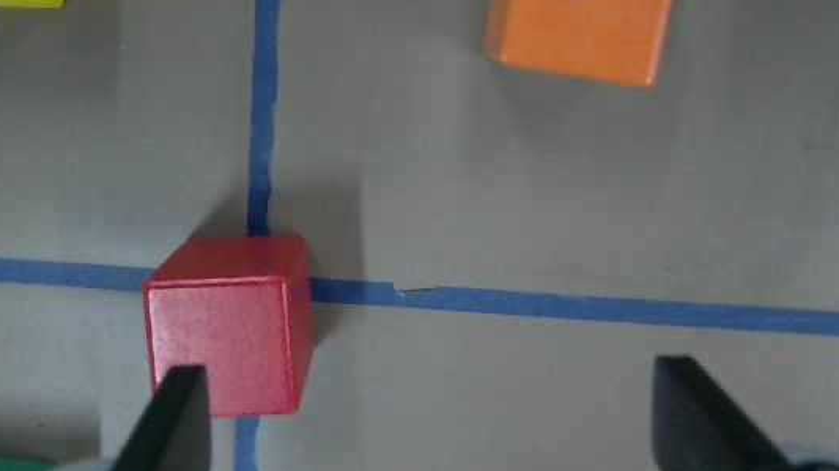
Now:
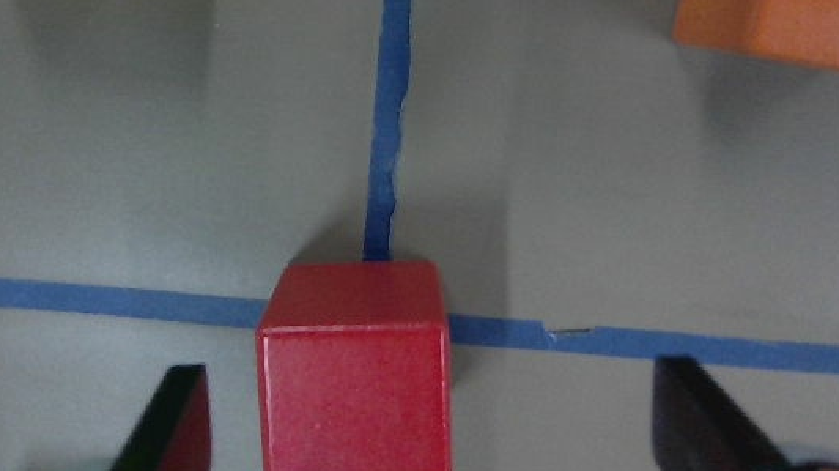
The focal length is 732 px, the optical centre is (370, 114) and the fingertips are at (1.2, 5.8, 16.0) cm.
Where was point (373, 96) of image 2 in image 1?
[250, 103]
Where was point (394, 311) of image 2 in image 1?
[252, 267]
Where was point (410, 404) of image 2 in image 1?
[262, 342]
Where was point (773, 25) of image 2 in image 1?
[520, 43]
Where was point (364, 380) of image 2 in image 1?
[227, 323]
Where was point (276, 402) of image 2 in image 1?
[159, 342]
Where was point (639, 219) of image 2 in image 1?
[465, 198]
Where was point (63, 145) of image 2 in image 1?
[4, 147]
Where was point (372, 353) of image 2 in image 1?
[233, 300]
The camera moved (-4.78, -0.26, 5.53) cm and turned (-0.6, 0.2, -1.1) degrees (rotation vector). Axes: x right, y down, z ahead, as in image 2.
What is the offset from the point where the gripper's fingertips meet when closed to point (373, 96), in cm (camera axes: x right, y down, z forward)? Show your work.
Same point in image 1: (250, 103)
Lens distortion: small
Without the rotation = (250, 103) rotated by (0.6, -0.2, 1.1) degrees = (248, 93)
Shift in x = 248 - 373 = -125 px
Pixels from centre = 248 - 370 = -122 px
Depth = (focal length * move right - pixels from centre * move ahead) / shift = (732 * (-4.78) - (-122) * 5.53) / (-125) = (-3498.96 - (-674.66)) / (-125) = -2824.3 / (-125) = 22.6 cm
Right of the camera = (x - centre x) * depth / focal length = (373 - 370) * 22.6 / 732 = 0.1 cm
Down from the camera = (y - centre y) * depth / focal length = (96 - 114) * 22.6 / 732 = -0.6 cm
From the fingertips = (right, down, depth) - fingertips = (0.1, -0.6, 22.6) - (1.2, 5.8, 16.0) = (-1.1, -6.4, 6.6) cm
Would closing now pinch that exact spot? no
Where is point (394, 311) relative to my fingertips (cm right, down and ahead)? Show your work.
Same point in image 1: (252, 267)
Lens distortion: small
Without the rotation = (252, 267) rotated by (0.6, -0.2, 1.1) degrees = (247, 257)
Shift in x = 247 - 394 = -147 px
Pixels from centre = 247 - 370 = -123 px
Depth = (focal length * move right - pixels from centre * move ahead) / shift = (732 * (-4.78) - (-123) * 5.53) / (-147) = (-3498.96 - (-680.19)) / (-147) = -2818.77 / (-147) = 19.2 cm
Right of the camera = (x - centre x) * depth / focal length = (394 - 370) * 19.2 / 732 = 0.6 cm
Down from the camera = (y - centre y) * depth / focal length = (311 - 114) * 19.2 / 732 = 5.2 cm
From the fingertips = (right, down, depth) - fingertips = (0.6, 5.2, 19.2) - (1.2, 5.8, 16.0) = (-0.6, -0.6, 3.2) cm
Would closing now pinch that exact spot? no
